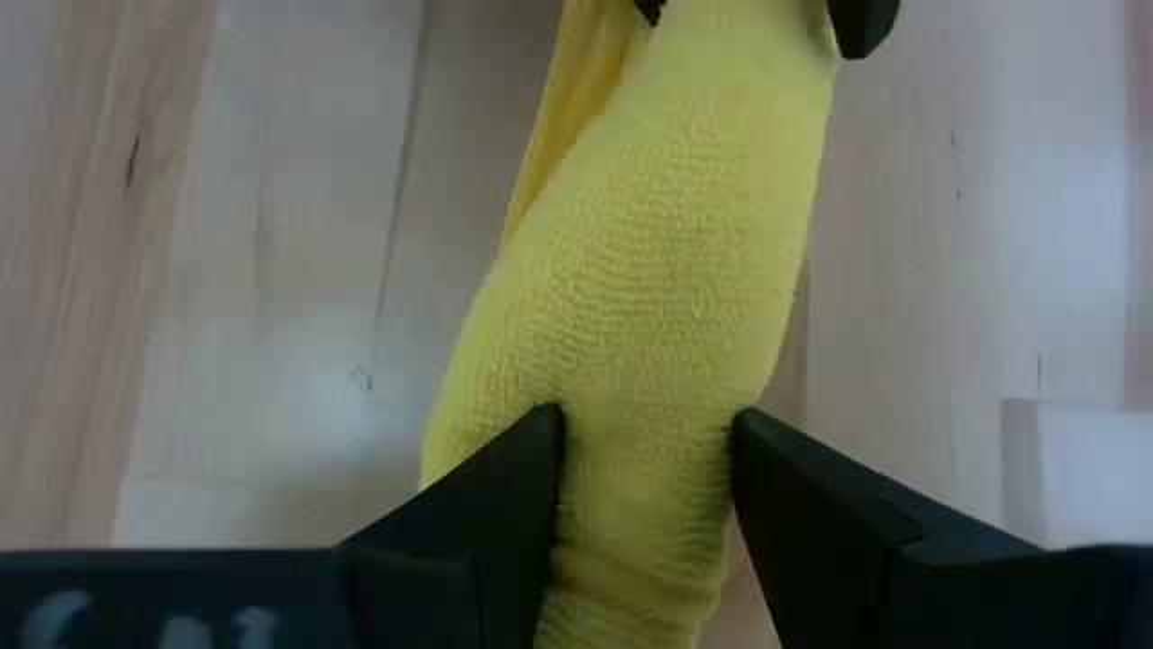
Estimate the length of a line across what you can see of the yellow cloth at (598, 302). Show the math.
Physical size ≈ 4.9 cm
Edges: (489, 276), (776, 346)
Apparent size = √((776 - 489)² + (346 - 276)²) = 295 px
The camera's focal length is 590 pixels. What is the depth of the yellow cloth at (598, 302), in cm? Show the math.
Distance from the camera = focal length × physical size / apparent size = 590 × 4.9 / 295 = 9.8 cm
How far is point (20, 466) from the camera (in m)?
0.096
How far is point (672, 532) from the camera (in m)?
0.093
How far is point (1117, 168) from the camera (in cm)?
11.2
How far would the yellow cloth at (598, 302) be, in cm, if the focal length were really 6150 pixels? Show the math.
Distance from the camera = focal length × physical size / apparent size = 6150 × 4.9 / 295 = 102.2 cm
